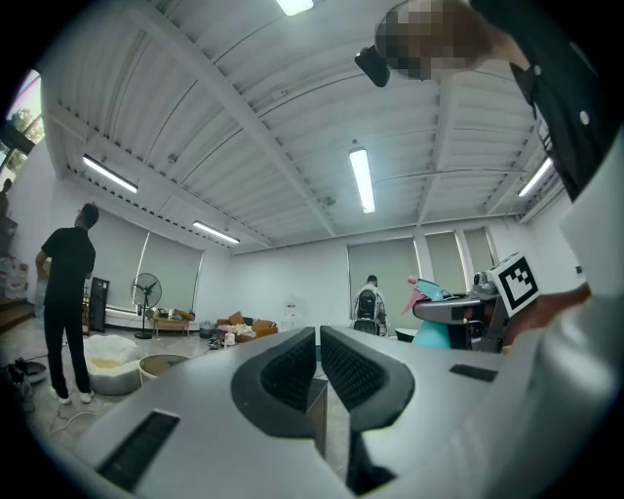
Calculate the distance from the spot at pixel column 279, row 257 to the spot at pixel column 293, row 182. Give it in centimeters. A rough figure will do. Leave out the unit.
251
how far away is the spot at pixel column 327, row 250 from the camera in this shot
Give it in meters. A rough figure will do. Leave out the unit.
3.53
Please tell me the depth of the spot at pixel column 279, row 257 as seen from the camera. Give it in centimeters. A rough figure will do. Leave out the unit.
398
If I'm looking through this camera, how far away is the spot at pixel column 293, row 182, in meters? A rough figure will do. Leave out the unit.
1.83
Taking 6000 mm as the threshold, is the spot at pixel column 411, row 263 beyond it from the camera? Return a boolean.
False
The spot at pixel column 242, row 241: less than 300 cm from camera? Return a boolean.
False
